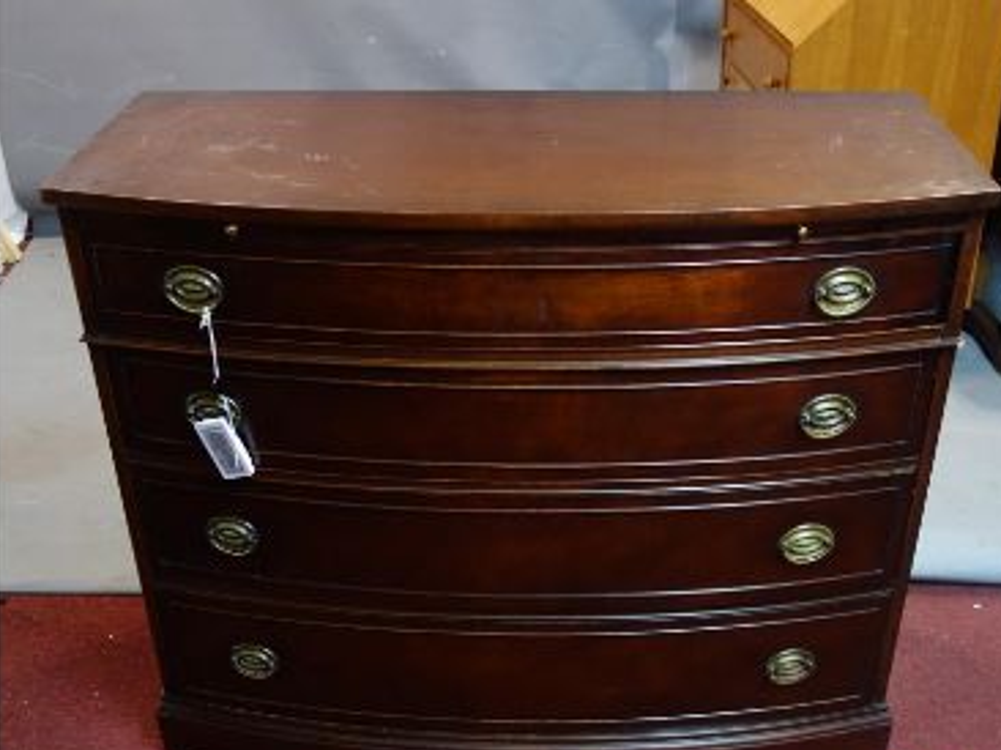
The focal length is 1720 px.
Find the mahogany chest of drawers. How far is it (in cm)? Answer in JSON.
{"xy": [521, 422], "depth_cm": 189.8}
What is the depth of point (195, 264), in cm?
184.4
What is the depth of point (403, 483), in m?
1.957
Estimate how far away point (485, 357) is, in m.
1.857
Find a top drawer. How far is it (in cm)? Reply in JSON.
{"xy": [499, 288], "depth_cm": 181.3}
